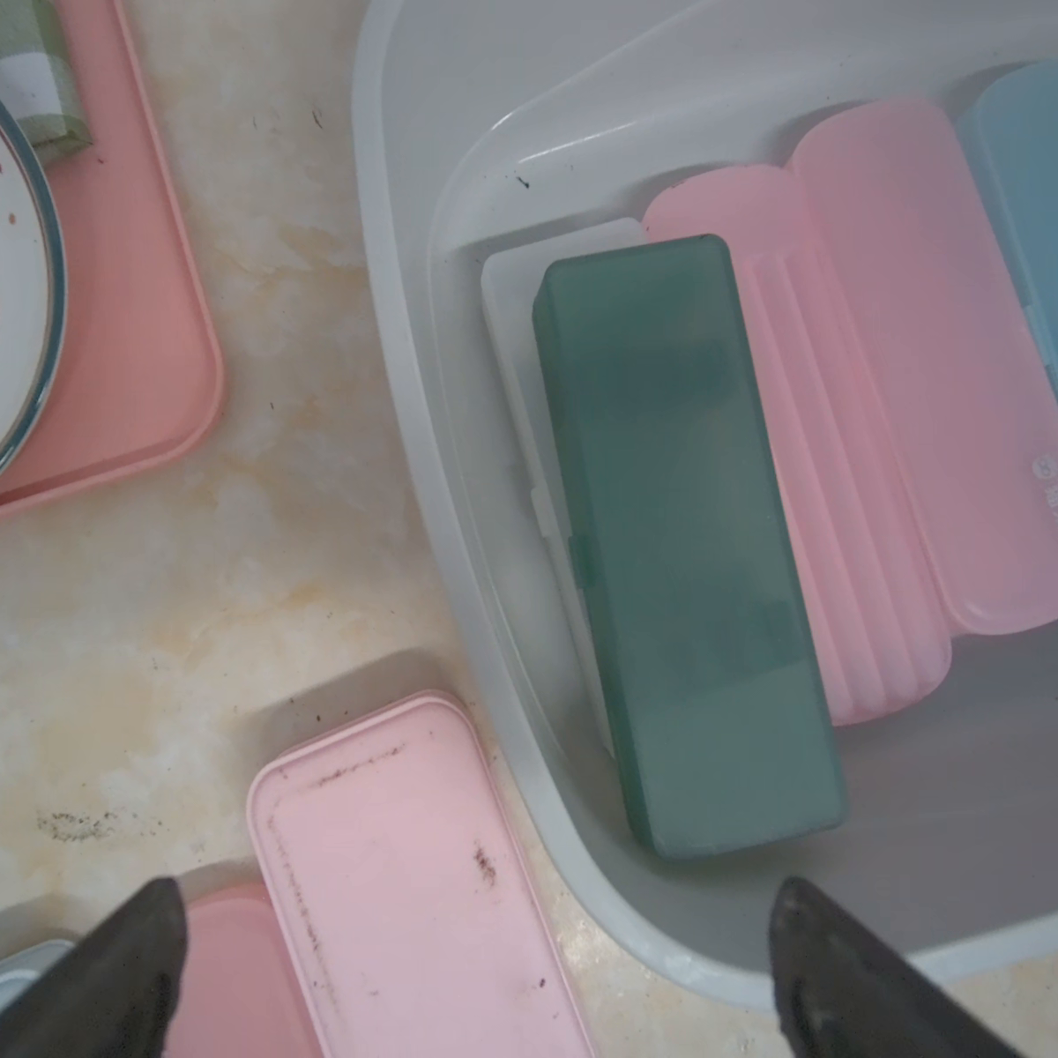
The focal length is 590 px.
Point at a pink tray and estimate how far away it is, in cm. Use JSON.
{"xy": [389, 853], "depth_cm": 21.3}
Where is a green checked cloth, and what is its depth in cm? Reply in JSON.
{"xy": [1, 34], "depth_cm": 24.6}
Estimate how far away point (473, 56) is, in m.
0.226
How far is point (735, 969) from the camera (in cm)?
15.8
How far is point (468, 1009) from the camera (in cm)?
21.0
